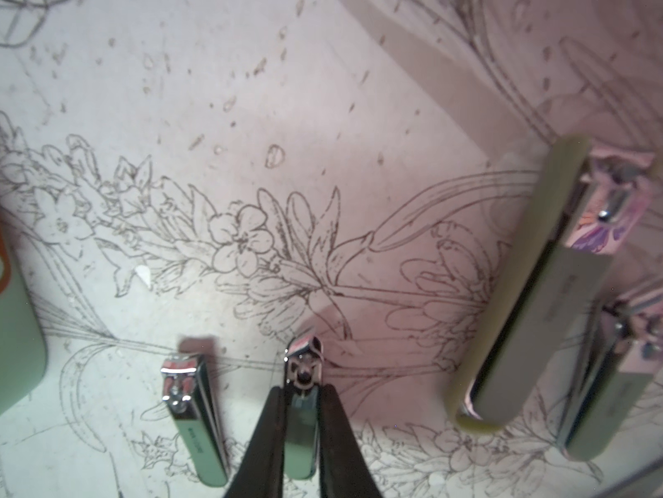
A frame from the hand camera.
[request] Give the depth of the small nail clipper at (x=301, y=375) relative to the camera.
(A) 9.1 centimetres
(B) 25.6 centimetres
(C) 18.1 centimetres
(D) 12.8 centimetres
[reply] (A)
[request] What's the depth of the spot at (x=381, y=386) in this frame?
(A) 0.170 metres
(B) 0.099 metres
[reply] (B)
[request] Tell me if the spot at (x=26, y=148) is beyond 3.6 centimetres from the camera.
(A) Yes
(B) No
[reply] (A)
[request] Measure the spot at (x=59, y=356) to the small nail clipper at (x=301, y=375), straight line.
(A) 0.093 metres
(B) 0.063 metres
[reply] (A)
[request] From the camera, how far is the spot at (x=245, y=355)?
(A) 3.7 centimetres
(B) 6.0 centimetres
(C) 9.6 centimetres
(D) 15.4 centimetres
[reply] (C)
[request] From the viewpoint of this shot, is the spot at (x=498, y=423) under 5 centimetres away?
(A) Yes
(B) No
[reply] (B)
